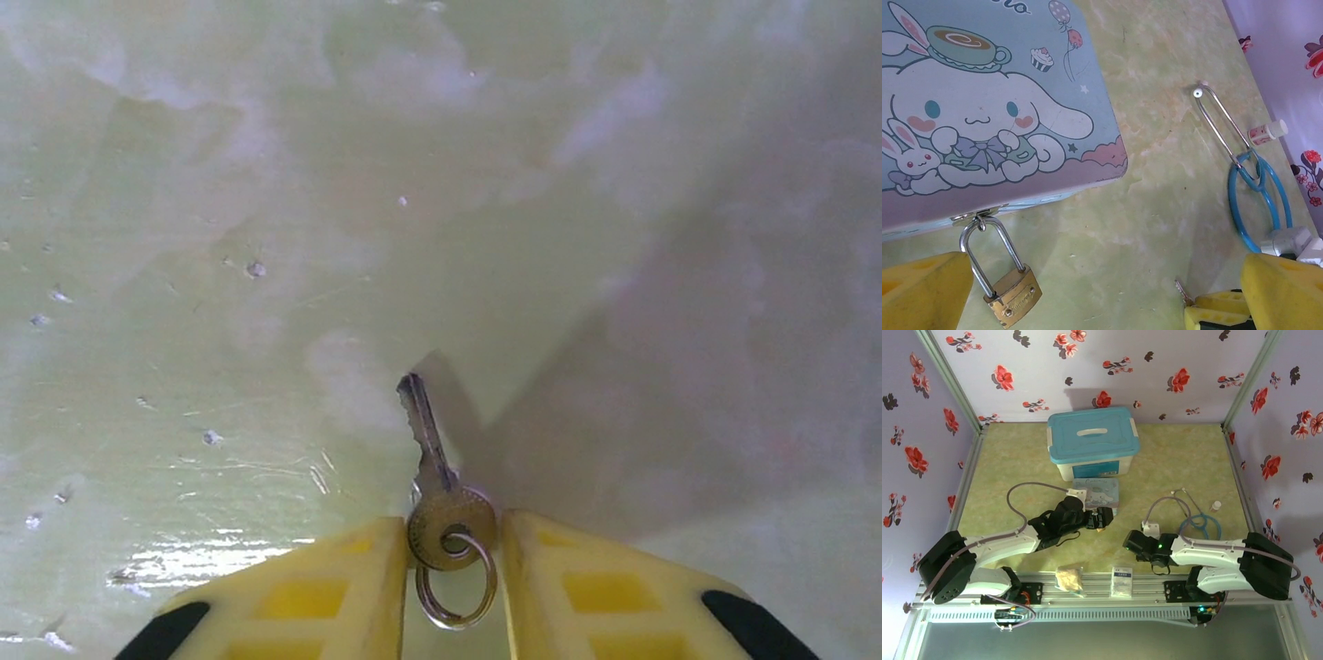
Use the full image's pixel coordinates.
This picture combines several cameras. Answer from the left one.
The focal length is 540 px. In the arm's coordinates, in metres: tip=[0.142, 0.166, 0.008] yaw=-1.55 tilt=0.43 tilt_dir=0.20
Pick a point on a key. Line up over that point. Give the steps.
Key: pixel (434, 467)
Spot straight below the gripper: (454, 540)
Error right in the image ≈ -0.004 m
Error up in the image ≈ 0.012 m
Image right, in the arm's axes = (cos(yaw), sin(yaw)) = (cos(-1.55), sin(-1.55)) = (0.021, -1.000)
Image up, in the arm's axes = (-sin(yaw), cos(yaw)) = (1.000, 0.021)
Move = error right · image right + error up · image up = -0.004 · (0.021, -1.000) + 0.012 · (1.000, 0.021) = (0.012, 0.004) m
Goal = tip + move = (0.142, 0.166) + (0.012, 0.004) = (0.154, 0.170) m
Distance to move = √(0.012² + 0.004²) = 0.013 m
Lined up to begin with (within 0.02 m)? 0.013 < 0.02, so yes
